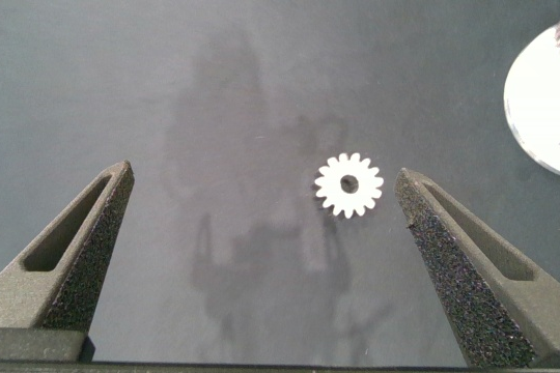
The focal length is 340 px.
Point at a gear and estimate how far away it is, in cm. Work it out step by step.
Location: (347, 181)
Opposite edges: (328, 164), (372, 208)
Size in pixels = √((372 - 328)² + (208 - 164)²) = 62 px
True size ≈ 4.7 cm
Depth = focal length × true size / size in pixels = 340 × 4.7 / 62 = 25.8 cm
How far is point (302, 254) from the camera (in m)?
0.290
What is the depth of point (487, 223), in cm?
28.0
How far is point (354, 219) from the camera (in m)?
0.289
